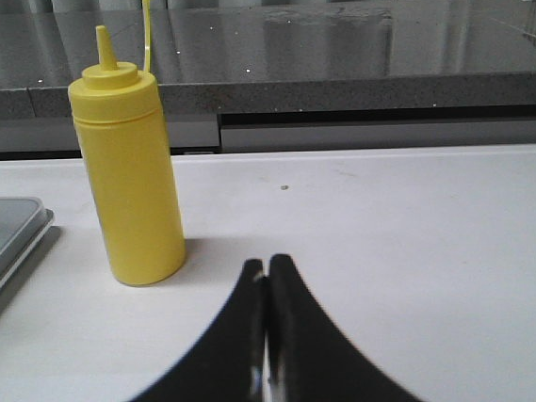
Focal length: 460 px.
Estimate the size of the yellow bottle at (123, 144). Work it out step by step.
Physical size ≈ 19.5 cm
Endpoints: (99, 25), (152, 282)
Apparent size = √((152 − 99)² + (282 − 25)²) = 262 px
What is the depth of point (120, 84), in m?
0.307
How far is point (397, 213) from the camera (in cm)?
44.3
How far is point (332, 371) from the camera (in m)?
0.068
